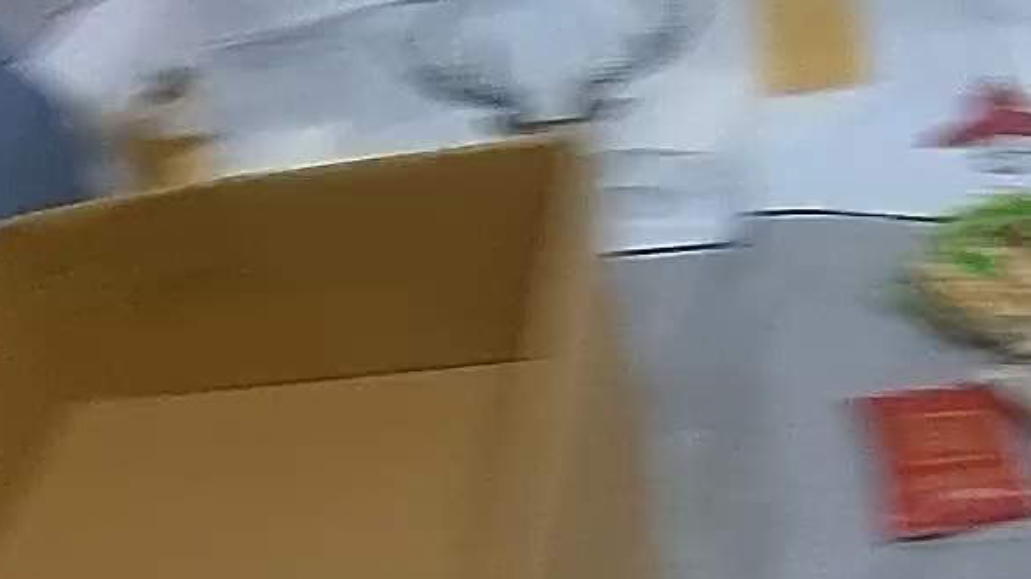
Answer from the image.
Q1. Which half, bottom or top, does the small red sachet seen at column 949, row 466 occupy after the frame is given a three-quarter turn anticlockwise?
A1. bottom

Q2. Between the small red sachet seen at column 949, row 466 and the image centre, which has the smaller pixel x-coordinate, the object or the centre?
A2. the centre

